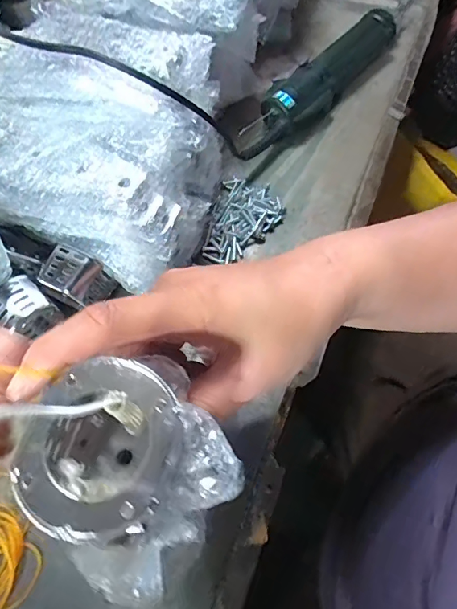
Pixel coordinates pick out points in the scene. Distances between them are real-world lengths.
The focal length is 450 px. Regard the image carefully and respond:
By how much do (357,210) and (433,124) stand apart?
2.288ft

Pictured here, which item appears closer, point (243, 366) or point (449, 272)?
point (243, 366)

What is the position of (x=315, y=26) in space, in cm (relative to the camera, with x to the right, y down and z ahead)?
(11.0, -35.0, 56.7)

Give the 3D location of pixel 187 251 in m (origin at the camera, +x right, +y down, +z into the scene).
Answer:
(-0.035, -0.045, 0.384)

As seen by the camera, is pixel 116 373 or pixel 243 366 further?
pixel 243 366

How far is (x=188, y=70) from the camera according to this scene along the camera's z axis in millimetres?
316

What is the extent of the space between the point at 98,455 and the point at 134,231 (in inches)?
6.91

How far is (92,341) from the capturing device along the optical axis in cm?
16.8

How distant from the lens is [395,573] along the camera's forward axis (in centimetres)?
37.2

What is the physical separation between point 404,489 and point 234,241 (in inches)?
10.31

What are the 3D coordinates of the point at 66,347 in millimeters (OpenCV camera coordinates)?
(-59, 16, 165)

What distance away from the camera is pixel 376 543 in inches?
15.27

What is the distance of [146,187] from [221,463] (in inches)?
8.27

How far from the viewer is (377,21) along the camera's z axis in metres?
0.488

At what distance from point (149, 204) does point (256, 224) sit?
0.377ft

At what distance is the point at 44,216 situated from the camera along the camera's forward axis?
0.331 m

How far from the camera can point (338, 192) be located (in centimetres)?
43.6

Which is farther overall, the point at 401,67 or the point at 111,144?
the point at 401,67

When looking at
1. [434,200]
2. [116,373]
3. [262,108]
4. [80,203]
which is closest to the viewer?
[116,373]

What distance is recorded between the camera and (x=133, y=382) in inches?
6.50

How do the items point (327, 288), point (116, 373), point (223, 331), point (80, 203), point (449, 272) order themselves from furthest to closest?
point (80, 203) → point (449, 272) → point (327, 288) → point (223, 331) → point (116, 373)

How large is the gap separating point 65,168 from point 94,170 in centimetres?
2.1

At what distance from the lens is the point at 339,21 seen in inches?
22.47
